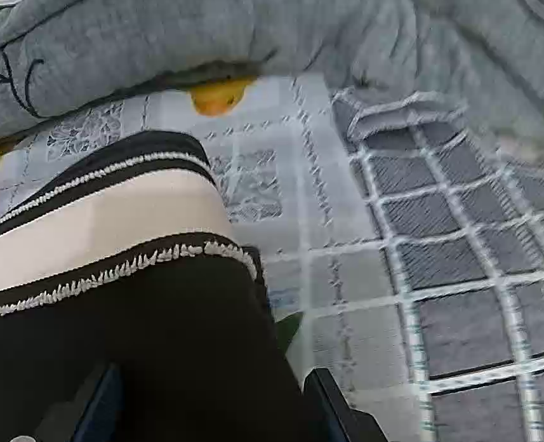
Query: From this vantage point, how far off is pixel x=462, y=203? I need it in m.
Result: 0.195
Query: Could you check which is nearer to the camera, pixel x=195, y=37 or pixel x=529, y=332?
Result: pixel x=529, y=332
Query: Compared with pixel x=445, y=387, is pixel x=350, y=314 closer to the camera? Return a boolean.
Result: false
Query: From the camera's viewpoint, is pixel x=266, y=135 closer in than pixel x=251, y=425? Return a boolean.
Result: false
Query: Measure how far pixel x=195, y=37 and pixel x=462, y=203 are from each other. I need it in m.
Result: 0.207
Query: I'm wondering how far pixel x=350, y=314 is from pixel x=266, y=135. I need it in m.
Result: 0.155
